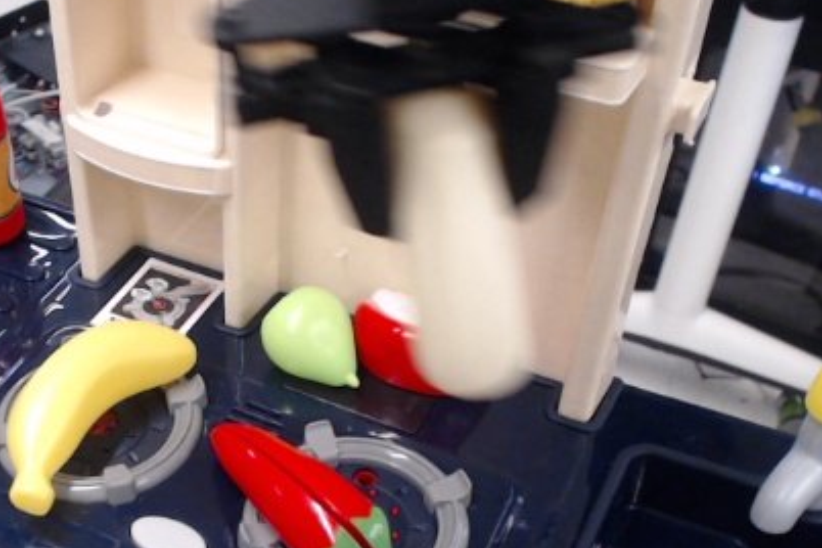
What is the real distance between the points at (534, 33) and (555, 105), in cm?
1.8
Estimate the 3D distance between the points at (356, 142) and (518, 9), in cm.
4.9
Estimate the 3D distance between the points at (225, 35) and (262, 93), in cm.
1.9
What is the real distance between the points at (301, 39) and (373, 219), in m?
0.059
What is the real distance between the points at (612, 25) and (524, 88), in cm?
2.5
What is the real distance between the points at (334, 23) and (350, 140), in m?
0.030
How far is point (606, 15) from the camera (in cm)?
29.4
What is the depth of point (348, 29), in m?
0.280
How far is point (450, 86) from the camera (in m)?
0.303
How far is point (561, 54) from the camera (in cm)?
28.7
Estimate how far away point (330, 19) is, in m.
0.282
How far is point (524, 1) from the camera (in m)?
0.277
